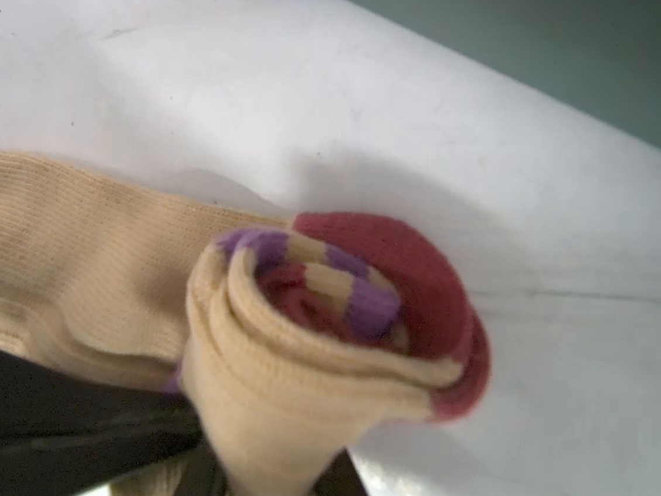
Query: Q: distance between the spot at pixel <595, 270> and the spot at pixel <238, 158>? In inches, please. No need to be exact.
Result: 3 inches
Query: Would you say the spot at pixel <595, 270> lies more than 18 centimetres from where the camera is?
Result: no
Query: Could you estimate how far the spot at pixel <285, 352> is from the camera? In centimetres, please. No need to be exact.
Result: Its depth is about 7 centimetres.
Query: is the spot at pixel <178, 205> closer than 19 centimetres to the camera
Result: yes
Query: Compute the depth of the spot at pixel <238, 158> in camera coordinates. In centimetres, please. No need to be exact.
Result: Close to 11 centimetres.
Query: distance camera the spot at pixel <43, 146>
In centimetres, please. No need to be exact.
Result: The spot at pixel <43, 146> sits about 12 centimetres away.
